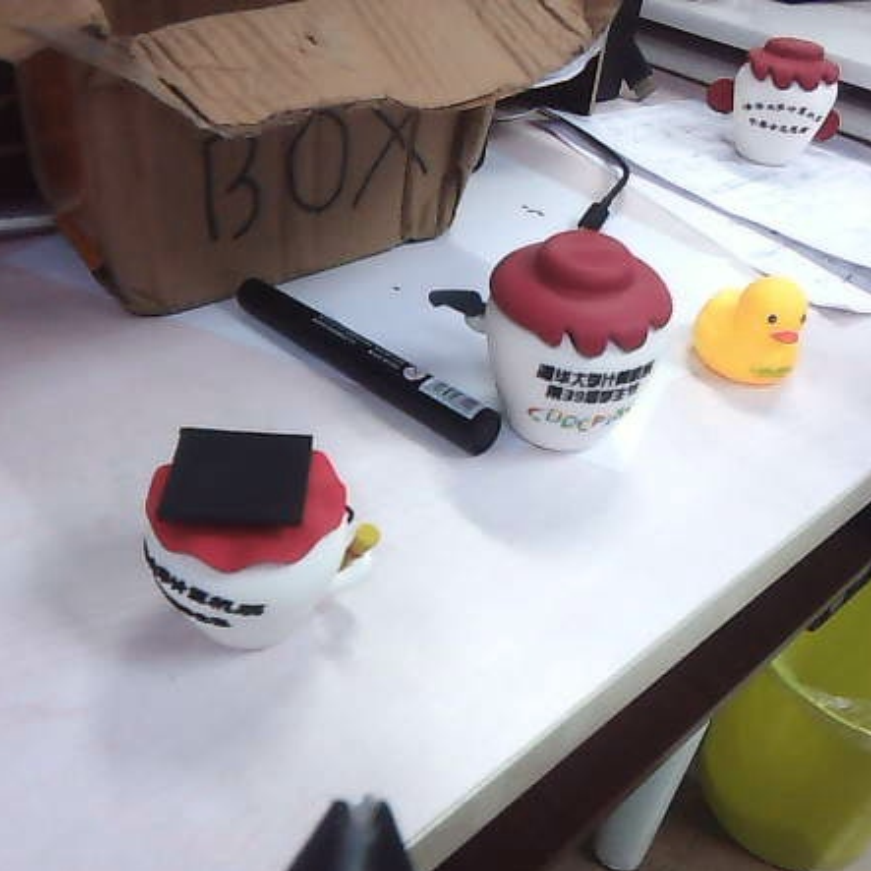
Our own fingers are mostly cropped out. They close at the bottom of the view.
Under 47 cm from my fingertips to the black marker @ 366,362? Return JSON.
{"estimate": true}
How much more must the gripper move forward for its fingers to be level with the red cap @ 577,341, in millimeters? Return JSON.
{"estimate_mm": 209}
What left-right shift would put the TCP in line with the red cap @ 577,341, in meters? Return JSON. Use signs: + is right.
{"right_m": 0.048}
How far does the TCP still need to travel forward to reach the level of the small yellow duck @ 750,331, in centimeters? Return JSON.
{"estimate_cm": 29.1}
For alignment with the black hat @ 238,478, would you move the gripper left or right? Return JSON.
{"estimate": "left"}
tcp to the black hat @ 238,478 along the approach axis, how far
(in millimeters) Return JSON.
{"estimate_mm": 132}
